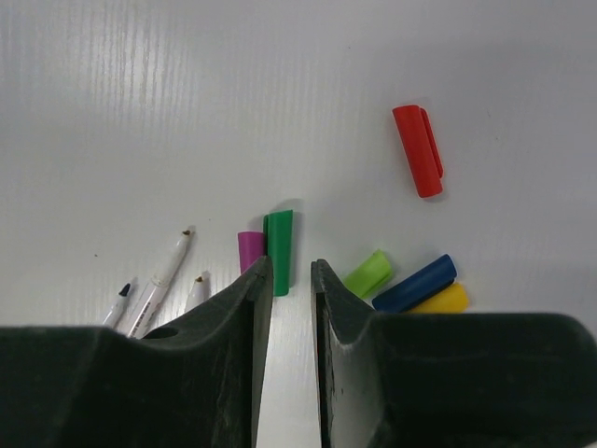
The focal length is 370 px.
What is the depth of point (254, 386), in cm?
10.1
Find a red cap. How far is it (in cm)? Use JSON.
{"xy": [411, 119], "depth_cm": 15.9}
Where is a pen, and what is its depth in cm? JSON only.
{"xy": [152, 296], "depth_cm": 18.3}
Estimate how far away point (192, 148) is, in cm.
17.9
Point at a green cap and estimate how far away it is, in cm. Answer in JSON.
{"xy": [374, 273], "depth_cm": 16.9}
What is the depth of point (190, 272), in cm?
18.6
